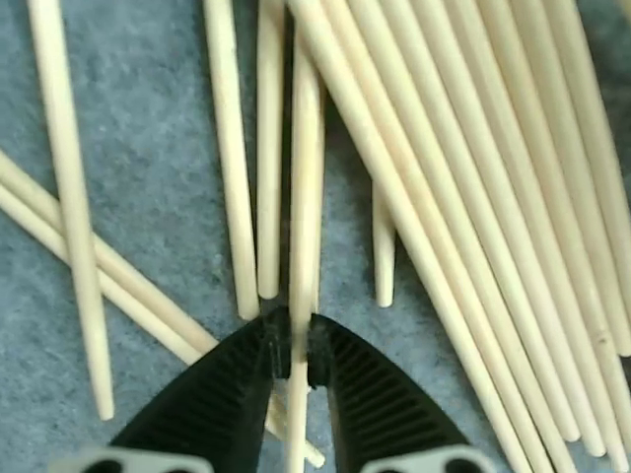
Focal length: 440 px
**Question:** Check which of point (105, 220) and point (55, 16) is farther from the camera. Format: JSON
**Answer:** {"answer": "point (105, 220)"}

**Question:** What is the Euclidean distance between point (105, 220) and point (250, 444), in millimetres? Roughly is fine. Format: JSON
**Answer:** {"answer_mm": 68}

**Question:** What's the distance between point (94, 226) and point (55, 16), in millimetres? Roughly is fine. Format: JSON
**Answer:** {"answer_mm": 50}

